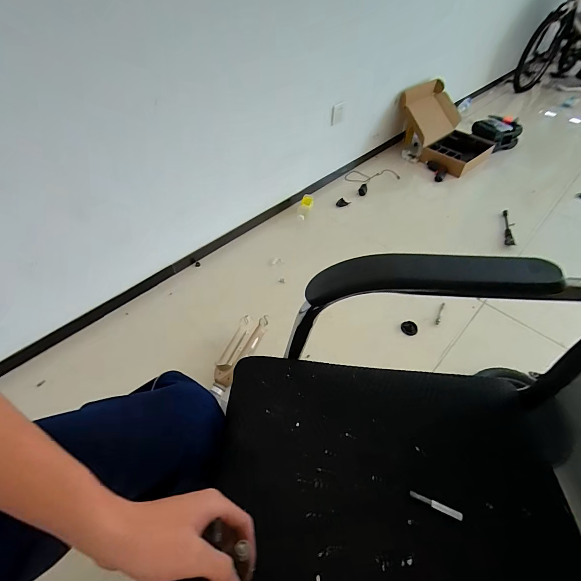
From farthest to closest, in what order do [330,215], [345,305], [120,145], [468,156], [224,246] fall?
[468,156] > [330,215] > [224,246] > [345,305] > [120,145]

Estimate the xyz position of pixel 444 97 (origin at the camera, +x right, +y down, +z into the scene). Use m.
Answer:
(0.898, -1.123, 1.857)

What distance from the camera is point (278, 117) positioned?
994 millimetres

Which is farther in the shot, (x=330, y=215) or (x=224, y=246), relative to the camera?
(x=330, y=215)

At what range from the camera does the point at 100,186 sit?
0.732 meters

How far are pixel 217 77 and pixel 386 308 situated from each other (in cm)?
84.9

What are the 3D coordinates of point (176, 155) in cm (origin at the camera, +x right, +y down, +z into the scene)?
(-26.9, -31.8, 75.1)

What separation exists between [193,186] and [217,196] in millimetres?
172

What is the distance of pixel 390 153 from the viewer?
6.183 ft

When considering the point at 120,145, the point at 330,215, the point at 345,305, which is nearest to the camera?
the point at 120,145

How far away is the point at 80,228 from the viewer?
81.8 cm

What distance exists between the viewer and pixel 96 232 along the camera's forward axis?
33.37 inches

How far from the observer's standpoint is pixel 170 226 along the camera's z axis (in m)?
1.036

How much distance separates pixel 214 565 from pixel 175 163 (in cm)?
78.7

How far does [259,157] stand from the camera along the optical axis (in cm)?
109.9

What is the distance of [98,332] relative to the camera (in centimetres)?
107.1

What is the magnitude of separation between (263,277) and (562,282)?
1.004 meters

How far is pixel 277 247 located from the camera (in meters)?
1.330

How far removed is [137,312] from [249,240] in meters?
0.533

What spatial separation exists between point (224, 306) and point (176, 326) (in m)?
0.178

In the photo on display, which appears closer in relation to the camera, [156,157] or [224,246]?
[156,157]

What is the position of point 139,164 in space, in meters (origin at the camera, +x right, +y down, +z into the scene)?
(-0.334, -0.277, 0.703)
